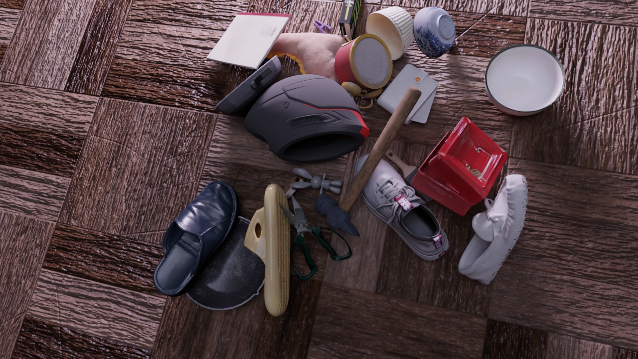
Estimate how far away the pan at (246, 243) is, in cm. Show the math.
Edges: (290, 193), (210, 309)
Actual size parallel to the image plane ~ 30.8 cm
Size in pixels = sqrt((290 - 210)**2 + (309 - 193)**2) = 141 px
Focal length ~ 460 px
Depth = focal length * actual size / size in pixels = 460 * 30.8 / 141 = 100.5 cm
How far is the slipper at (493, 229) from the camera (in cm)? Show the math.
Edges: (522, 175), (470, 278)
Actual size parallel to the image plane ~ 21.1 cm
Size in pixels = sqrt((522 - 470)**2 + (278 - 175)**2) = 115 px
Depth = focal length * actual size / size in pixels = 460 * 21.1 / 115 = 84.4 cm
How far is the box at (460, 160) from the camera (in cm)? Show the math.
Edges: (487, 135), (433, 200)
Actual size parallel to the image plane ~ 16.6 cm
Size in pixels = sqrt((487 - 433)**2 + (200 - 135)**2) = 85 px
Depth = focal length * actual size / size in pixels = 460 * 16.6 / 85 = 89.8 cm
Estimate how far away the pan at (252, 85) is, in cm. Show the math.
Edges: (222, 113), (281, 63)
Actual size parallel to the image plane ~ 15.7 cm
Size in pixels = sqrt((281 - 222)**2 + (113 - 63)**2) = 77 px
Depth = focal length * actual size / size in pixels = 460 * 15.7 / 77 = 93.8 cm
